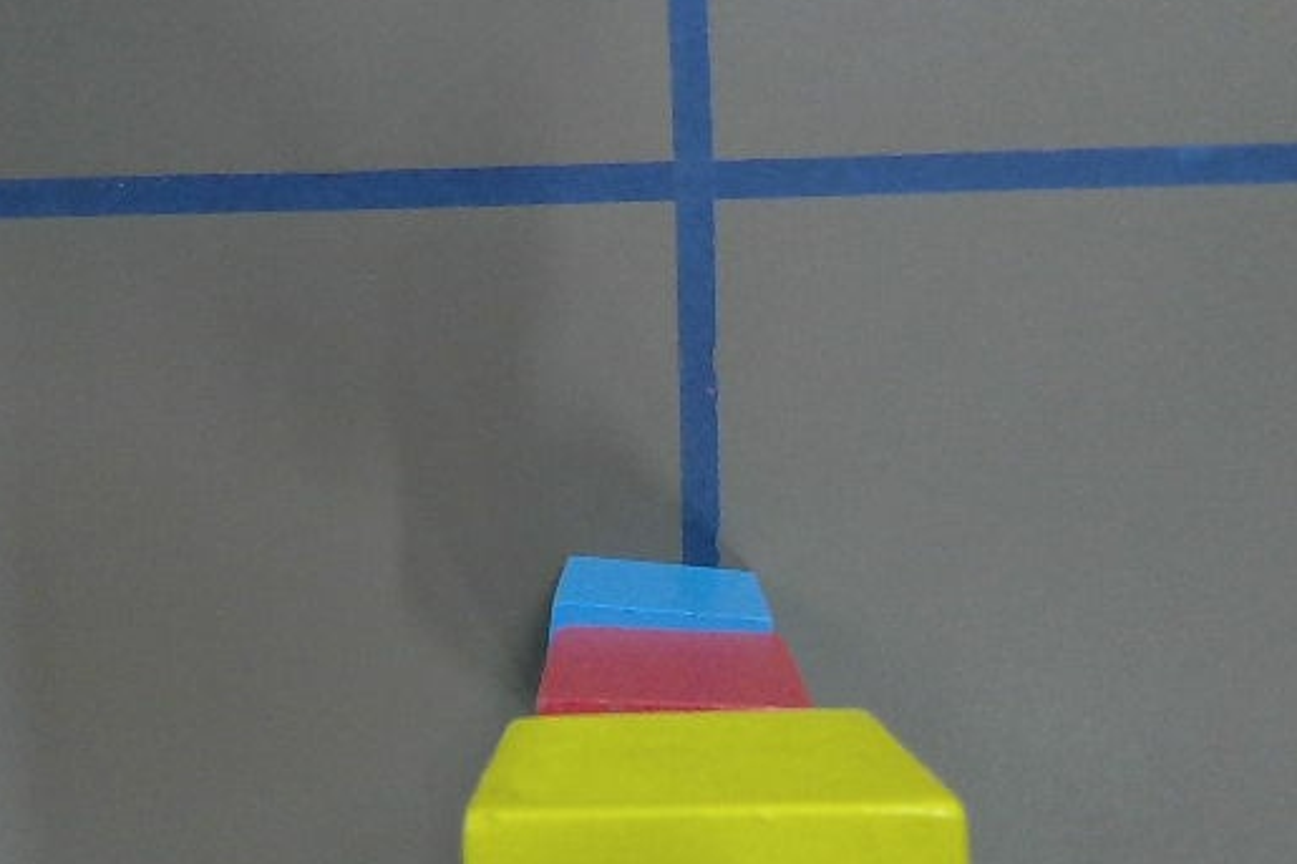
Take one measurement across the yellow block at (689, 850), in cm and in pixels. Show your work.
True span: about 5.2 cm
Edges: (464, 850), (965, 850)
Span in the image = 965 - 464 = 501 px
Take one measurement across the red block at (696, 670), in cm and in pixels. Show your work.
True span: about 4.9 cm
Edges: (545, 670), (797, 670)
Span in the image = 797 - 545 = 252 px
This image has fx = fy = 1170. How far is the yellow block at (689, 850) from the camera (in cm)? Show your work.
Depth = focal length * true span / span in the image = 1170 * 5.2 / 501 = 12.1 cm
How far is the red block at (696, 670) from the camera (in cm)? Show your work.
Depth = focal length * true span / span in the image = 1170 * 4.9 / 252 = 22.8 cm
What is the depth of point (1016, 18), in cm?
29.4
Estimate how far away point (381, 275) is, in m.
0.30
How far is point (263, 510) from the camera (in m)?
0.30
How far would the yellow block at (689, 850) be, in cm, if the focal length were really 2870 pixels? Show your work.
Depth = focal length * true span / span in the image = 2870 * 5.2 / 501 = 29.8 cm
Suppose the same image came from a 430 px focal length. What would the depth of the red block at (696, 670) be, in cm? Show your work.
Depth = focal length * true span / span in the image = 430 * 4.9 / 252 = 8.4 cm
